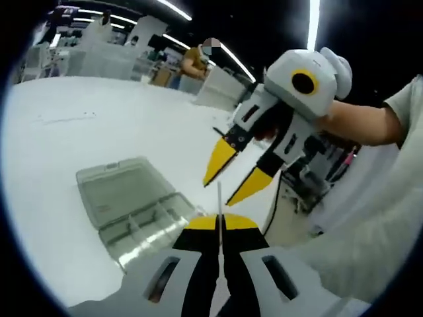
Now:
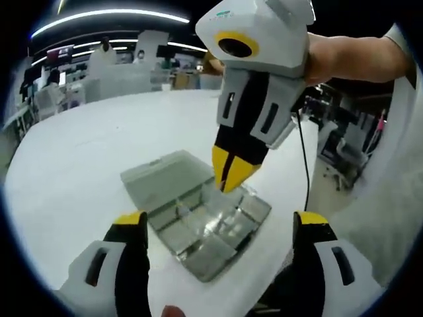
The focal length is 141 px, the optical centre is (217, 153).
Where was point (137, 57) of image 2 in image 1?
[130, 41]
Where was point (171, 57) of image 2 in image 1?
[161, 49]
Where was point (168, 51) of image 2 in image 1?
[159, 42]
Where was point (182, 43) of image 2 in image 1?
[175, 39]
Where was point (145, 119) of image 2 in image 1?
[114, 111]
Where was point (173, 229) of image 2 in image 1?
[123, 243]
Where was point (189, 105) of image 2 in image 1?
[162, 105]
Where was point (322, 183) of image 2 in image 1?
[280, 204]
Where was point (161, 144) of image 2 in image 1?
[123, 144]
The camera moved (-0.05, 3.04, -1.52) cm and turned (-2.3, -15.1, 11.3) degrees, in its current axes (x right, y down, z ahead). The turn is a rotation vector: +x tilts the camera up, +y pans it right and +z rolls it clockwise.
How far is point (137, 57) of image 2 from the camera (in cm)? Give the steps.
In image 1: (130, 41)
Lens distortion: too large to triangulate
Depth by eye ≈ 281.6 cm
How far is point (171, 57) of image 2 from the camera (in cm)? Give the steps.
In image 1: (161, 49)
Lens distortion: too large to triangulate
Depth by eye ≈ 327.6 cm
